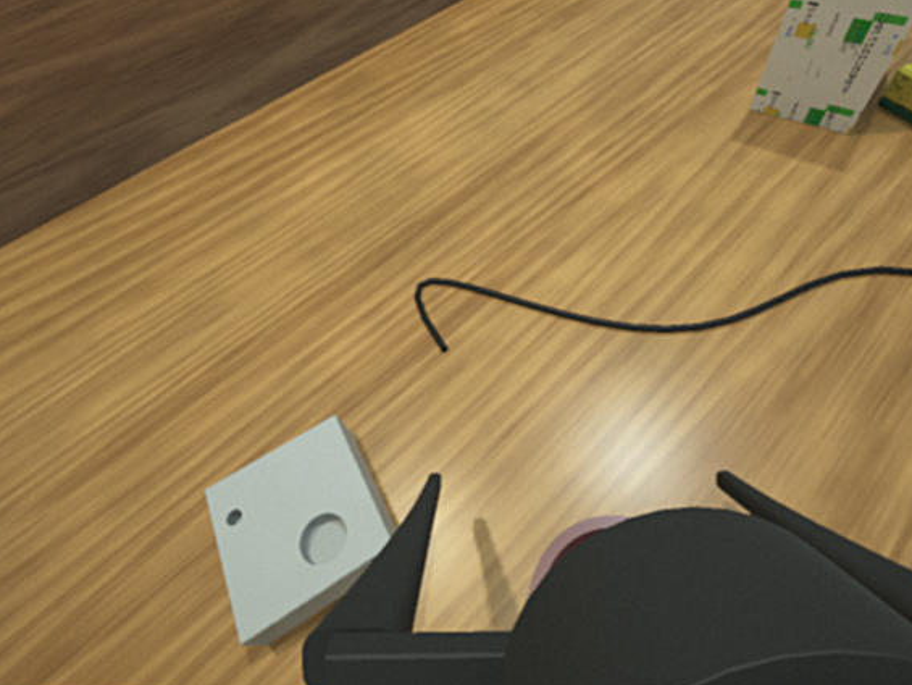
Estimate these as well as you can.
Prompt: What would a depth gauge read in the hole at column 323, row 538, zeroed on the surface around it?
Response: About 7 mm.

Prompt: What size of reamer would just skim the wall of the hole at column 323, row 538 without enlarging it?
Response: About 19 mm.

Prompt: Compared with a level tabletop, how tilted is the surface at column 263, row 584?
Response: About 0°.

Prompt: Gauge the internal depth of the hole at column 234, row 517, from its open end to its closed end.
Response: About 7 mm.

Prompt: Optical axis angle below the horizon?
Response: About 56°.

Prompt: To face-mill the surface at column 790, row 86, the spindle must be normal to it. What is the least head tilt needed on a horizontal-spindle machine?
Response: About 0°.

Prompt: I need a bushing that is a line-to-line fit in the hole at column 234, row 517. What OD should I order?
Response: About 6 mm.

